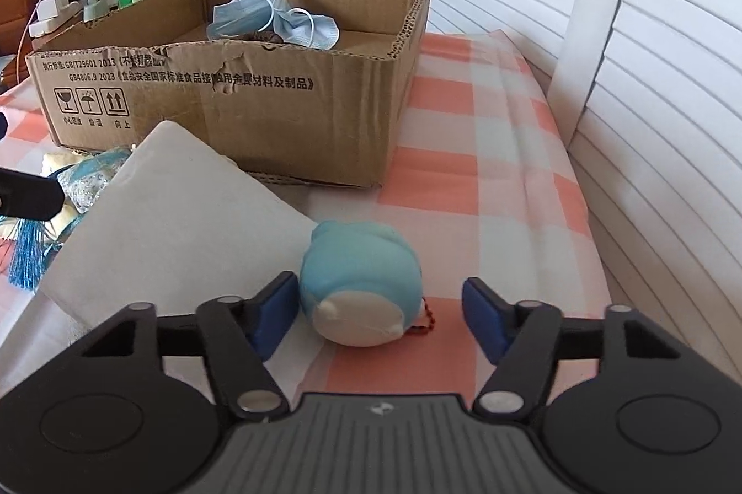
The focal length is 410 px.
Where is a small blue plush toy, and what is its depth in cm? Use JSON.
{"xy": [360, 270], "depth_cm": 13.1}
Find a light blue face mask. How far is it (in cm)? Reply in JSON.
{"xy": [265, 9], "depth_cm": 35.4}
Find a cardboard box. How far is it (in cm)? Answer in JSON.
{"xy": [292, 111], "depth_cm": 19.1}
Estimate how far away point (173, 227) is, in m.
0.145
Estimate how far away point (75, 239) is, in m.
0.118
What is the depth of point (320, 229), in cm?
15.2
